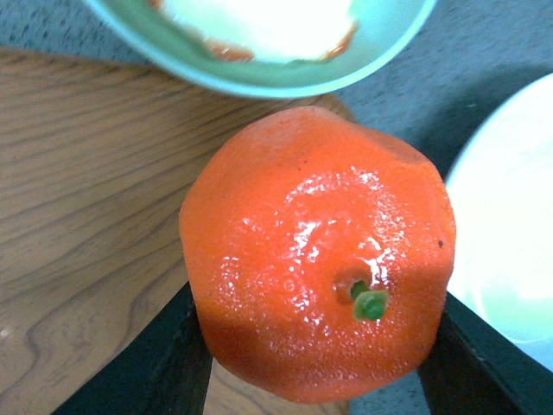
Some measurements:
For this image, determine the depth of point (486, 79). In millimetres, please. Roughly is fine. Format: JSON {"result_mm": 196}
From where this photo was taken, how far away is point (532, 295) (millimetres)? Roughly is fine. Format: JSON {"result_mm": 198}
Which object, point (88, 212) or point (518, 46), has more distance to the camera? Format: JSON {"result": "point (518, 46)"}
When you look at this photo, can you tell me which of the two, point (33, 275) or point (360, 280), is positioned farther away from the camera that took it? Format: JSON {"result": "point (33, 275)"}
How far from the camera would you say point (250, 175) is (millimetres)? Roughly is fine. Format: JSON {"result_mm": 70}
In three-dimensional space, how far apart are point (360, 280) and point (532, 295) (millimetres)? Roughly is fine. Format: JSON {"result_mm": 189}
